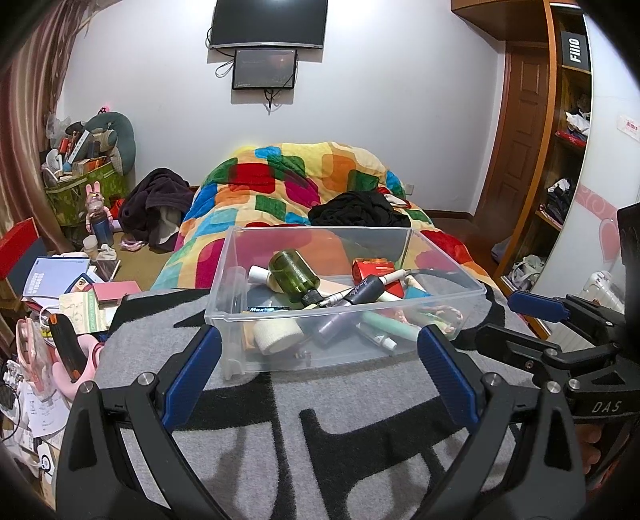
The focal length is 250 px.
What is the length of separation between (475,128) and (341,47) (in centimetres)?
140.5

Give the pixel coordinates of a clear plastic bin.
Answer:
(448,280)

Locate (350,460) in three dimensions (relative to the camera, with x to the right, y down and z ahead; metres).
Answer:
(0.022, 0.144, 0.130)

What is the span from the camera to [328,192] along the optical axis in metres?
0.886

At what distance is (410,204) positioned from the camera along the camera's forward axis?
0.940 metres

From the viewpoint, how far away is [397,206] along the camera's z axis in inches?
33.91

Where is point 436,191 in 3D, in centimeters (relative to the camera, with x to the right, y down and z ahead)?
(109.1, -62.7, 206.8)

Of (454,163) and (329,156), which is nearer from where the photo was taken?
(329,156)

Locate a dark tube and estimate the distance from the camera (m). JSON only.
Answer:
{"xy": [366, 290], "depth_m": 0.247}

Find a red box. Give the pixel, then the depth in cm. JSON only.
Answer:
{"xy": [374, 267], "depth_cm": 31.9}

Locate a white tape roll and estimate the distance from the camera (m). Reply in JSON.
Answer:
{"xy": [276, 336], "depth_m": 0.172}

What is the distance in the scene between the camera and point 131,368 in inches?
6.43

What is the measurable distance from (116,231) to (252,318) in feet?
3.729

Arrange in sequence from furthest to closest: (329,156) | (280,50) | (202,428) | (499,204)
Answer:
(499,204) → (280,50) → (329,156) → (202,428)

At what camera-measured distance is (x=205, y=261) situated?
1.422ft

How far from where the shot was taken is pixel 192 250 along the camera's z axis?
0.488 m

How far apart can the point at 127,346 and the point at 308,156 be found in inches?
33.05

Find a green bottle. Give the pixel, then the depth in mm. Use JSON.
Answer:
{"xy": [294, 276], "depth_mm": 266}

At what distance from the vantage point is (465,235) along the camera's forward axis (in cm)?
194.9

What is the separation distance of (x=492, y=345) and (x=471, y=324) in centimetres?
19.7

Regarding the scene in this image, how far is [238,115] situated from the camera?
137.8 centimetres

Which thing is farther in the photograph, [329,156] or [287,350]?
[329,156]

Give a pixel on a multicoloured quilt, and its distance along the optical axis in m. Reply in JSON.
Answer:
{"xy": [288, 188], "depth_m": 0.795}
